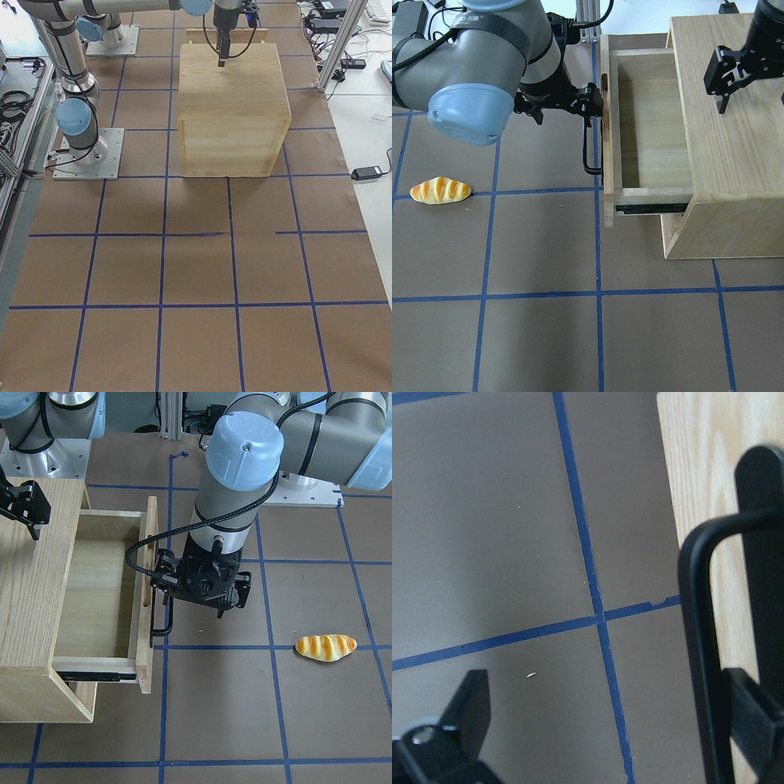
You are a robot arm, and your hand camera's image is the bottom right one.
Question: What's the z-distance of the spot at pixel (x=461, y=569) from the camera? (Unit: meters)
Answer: It's roughly 0.354 meters from the lens.

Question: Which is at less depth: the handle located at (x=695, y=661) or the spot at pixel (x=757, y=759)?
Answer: It looks like the spot at pixel (x=757, y=759) is nearer.

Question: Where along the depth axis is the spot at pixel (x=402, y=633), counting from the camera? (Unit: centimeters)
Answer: Roughly 35.3 centimeters from the viewpoint.

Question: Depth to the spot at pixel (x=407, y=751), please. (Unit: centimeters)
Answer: 9.2 centimeters from the camera.

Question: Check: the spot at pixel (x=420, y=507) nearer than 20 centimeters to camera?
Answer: No

